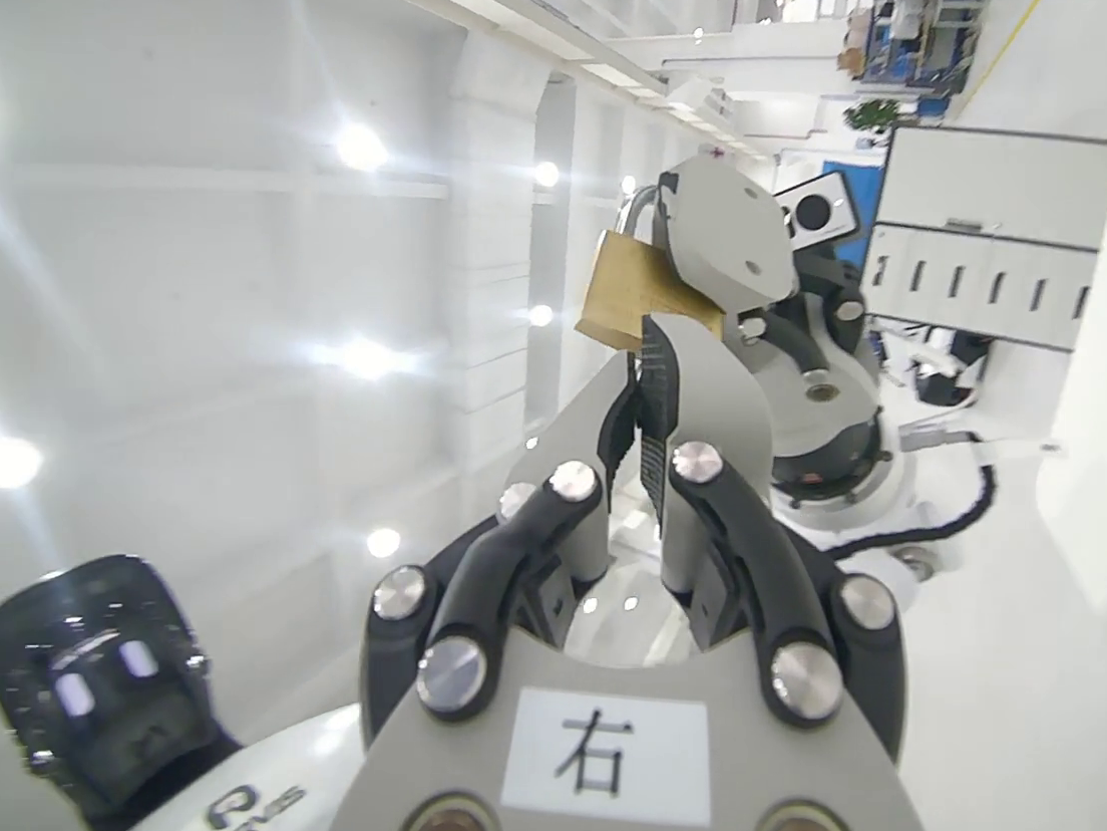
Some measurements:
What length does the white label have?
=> 0.023 m
